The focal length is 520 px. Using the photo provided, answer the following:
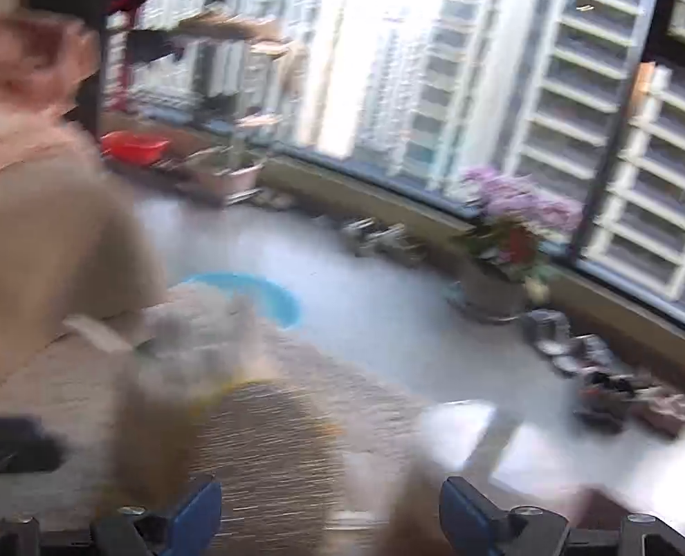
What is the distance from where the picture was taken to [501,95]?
2.00 m

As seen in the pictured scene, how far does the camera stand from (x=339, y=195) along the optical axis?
2.27 m

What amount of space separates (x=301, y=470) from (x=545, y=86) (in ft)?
6.86

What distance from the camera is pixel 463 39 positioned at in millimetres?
2005

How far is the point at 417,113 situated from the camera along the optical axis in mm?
2208

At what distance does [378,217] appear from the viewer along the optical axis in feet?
7.19

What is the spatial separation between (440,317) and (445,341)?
147 mm

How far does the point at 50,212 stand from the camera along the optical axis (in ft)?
1.08

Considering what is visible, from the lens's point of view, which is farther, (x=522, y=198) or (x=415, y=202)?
(x=415, y=202)

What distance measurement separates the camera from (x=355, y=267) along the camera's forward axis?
1.92 meters

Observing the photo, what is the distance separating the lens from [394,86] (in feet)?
7.27

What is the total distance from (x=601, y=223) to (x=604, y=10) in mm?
882

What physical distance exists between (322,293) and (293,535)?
59.33 inches

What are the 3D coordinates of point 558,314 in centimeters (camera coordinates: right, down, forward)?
(77.0, 10.9, 173.3)

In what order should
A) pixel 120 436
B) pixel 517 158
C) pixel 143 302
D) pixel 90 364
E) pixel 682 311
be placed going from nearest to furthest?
pixel 120 436
pixel 90 364
pixel 143 302
pixel 682 311
pixel 517 158

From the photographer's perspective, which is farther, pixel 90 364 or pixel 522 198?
pixel 522 198

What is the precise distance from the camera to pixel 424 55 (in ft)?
6.92

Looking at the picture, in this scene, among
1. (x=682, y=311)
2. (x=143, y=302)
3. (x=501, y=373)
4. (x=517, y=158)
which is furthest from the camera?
(x=517, y=158)

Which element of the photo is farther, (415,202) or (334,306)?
(415,202)

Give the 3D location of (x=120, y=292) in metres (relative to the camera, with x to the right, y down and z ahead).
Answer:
(-0.179, 0.007, 0.392)

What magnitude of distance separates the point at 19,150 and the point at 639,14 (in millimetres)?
2083

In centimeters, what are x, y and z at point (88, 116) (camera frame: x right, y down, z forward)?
(-49.5, -34.0, 90.7)

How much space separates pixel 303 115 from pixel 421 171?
633 mm
